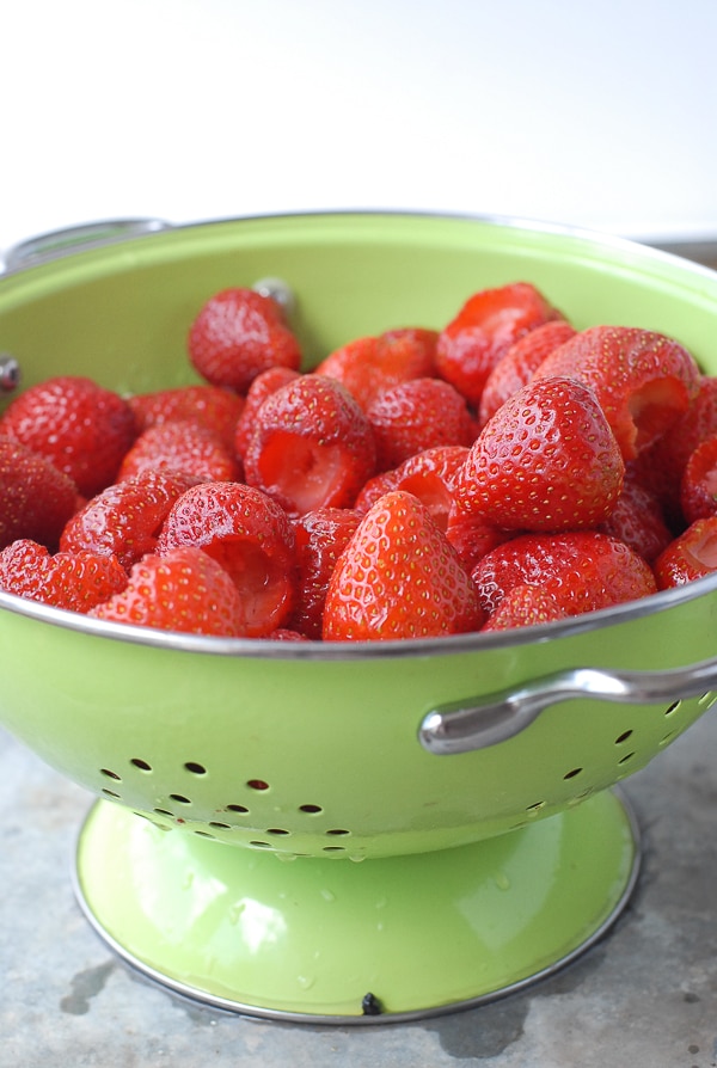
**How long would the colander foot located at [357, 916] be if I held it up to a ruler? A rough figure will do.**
13 centimeters.

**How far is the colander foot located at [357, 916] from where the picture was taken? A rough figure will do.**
46 centimeters.

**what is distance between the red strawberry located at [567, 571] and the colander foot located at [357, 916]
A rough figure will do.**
10 centimeters.

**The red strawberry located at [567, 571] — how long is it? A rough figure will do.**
4 centimeters.

